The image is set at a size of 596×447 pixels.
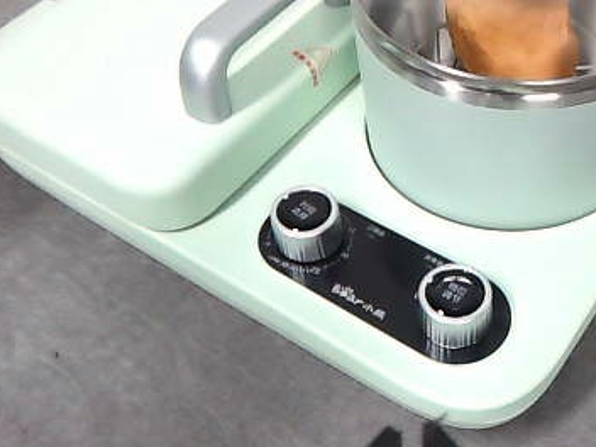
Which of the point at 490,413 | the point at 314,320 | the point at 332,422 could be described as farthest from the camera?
the point at 332,422

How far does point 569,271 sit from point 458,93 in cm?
10.5

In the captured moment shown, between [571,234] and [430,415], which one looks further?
[571,234]

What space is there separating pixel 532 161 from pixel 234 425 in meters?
0.195

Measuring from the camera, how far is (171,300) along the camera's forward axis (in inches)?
17.32

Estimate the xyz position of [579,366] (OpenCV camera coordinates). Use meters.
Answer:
(0.144, 0.073, 0.373)

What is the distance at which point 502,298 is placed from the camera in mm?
341

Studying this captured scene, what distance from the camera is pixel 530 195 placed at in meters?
0.344

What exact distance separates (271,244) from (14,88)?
16.5 centimetres

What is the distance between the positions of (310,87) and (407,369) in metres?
0.170

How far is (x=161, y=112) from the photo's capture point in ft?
1.322

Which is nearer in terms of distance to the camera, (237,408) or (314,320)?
(314,320)

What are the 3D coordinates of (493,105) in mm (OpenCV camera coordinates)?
(79, -48, 307)

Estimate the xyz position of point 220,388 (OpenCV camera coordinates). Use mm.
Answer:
(-39, 85, 399)

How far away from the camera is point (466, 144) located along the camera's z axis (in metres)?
0.329

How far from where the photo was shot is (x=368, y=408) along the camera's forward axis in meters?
0.378

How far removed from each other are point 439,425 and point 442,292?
0.077 meters

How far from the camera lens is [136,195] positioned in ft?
1.253

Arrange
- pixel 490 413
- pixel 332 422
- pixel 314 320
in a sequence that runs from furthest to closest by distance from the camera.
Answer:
pixel 332 422
pixel 314 320
pixel 490 413

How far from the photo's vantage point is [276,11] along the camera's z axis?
390mm

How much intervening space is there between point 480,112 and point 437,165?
0.044m

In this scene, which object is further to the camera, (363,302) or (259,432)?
(259,432)

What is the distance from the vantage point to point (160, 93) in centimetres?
41.3
